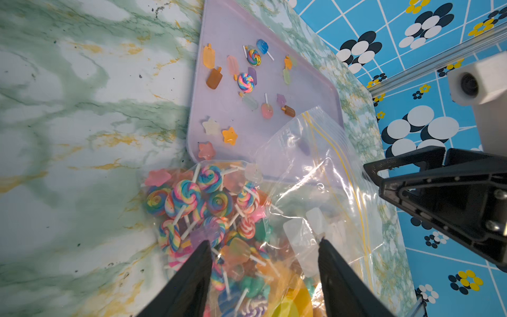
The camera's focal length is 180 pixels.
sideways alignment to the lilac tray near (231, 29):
Left 50 mm.
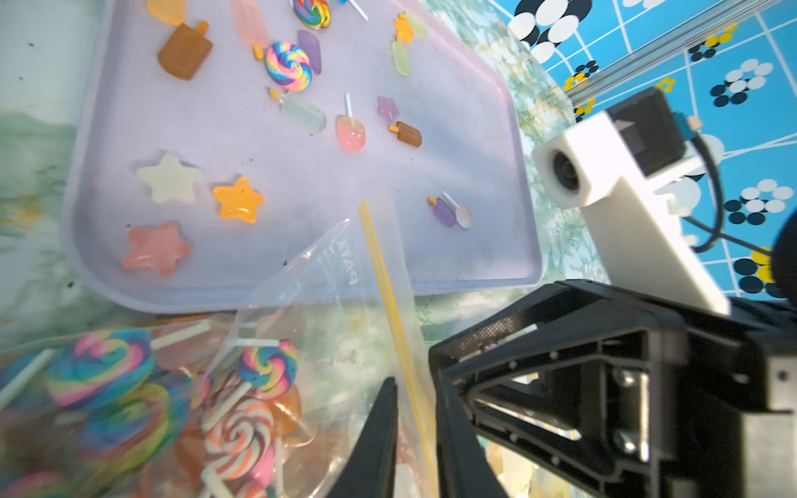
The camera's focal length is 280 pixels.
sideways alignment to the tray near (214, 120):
Left 104 mm.
